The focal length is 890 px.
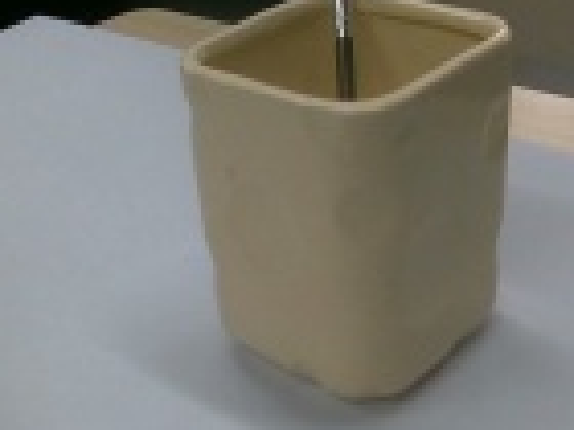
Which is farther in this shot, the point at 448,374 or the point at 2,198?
the point at 2,198

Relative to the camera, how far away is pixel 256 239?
279 mm

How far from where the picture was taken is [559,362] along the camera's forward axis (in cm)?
30.3

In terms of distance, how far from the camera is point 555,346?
31.1 centimetres

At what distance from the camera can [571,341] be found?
31.1 centimetres

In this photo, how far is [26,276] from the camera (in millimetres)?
379

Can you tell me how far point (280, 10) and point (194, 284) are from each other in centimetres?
11.8

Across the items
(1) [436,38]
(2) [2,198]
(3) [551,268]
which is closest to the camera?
(1) [436,38]

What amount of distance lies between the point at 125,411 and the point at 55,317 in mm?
68

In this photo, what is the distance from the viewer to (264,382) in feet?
1.005

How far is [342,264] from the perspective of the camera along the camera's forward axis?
258 millimetres

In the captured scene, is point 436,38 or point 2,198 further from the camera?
point 2,198

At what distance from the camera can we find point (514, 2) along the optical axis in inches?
63.57

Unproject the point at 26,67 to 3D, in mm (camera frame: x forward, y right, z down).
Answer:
(600, -173, -97)

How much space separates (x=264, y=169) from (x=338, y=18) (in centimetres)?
7.6

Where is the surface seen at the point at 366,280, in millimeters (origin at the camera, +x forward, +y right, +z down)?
(260, 23, 19)

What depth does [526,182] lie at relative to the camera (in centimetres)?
41.1

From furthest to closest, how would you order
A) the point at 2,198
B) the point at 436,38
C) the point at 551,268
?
the point at 2,198 → the point at 551,268 → the point at 436,38

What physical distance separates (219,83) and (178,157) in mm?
206

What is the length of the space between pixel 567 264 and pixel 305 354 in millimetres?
123

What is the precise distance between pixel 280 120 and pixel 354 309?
61mm

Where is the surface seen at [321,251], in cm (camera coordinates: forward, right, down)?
(26.0, 1.0, 1.1)
